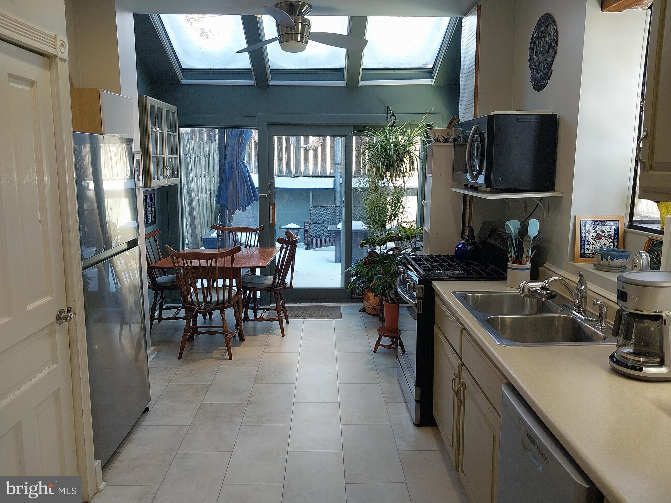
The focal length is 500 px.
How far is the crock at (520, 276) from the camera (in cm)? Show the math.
Endpoints: (517, 264), (517, 288)
Real size ≈ 14.0 cm
Apparent size = 288 - 264 = 24 px
Distance from the camera = focal length × real size / apparent size = 500 × 14.0 / 24 = 291.7 cm
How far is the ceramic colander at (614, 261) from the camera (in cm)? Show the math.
Endpoints: (594, 255), (629, 257)
Real size ≈ 17.2 cm
Apparent size = √((629 - 594)² + (257 - 255)²) = 35 px
Distance from the camera = focal length × real size / apparent size = 500 × 17.2 / 35 = 245.7 cm
